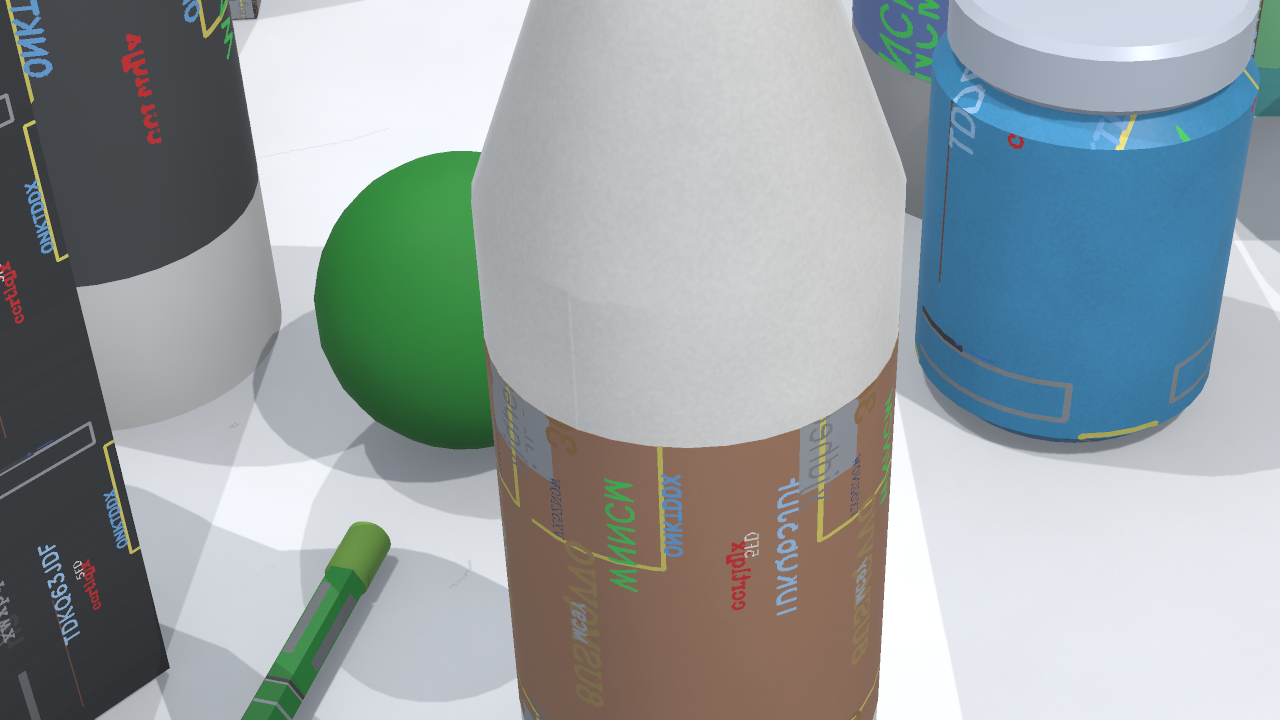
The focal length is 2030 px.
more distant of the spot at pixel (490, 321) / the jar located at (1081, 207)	jar located at (1081, 207)
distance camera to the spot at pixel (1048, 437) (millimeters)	440
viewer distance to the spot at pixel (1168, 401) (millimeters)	438
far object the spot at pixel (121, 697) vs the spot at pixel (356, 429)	spot at pixel (356, 429)
